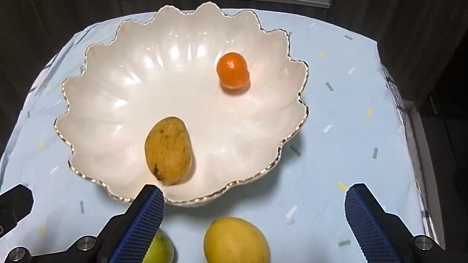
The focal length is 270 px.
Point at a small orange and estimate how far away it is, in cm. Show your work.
Location: (232, 69)
Opposite edges: (227, 53), (237, 90)
Size in pixels = sqrt((237 - 227)^2 + (90 - 53)^2) = 38 px
True size: about 4.6 cm
Distance = focal length * true size / size in pixels = 270 * 4.6 / 38 = 32.7 cm
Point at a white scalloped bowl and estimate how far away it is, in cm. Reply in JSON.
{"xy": [156, 71], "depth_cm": 35.9}
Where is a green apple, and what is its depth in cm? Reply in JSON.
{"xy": [161, 253], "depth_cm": 19.8}
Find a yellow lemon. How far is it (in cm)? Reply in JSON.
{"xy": [236, 249], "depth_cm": 19.1}
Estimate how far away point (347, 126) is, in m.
0.32
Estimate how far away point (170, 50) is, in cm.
36.5
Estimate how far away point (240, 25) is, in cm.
35.4
